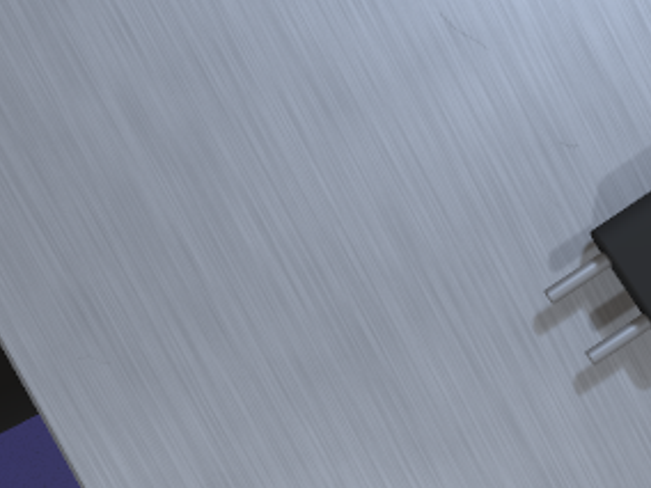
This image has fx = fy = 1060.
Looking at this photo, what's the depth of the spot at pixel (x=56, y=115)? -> 28.7 cm
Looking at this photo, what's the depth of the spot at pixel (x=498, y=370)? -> 27.7 cm
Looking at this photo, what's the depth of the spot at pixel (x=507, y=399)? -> 27.7 cm
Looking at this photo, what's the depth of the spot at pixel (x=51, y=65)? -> 28.7 cm
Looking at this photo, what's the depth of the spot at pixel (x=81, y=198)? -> 28.8 cm
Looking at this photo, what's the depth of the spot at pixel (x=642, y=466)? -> 27.4 cm
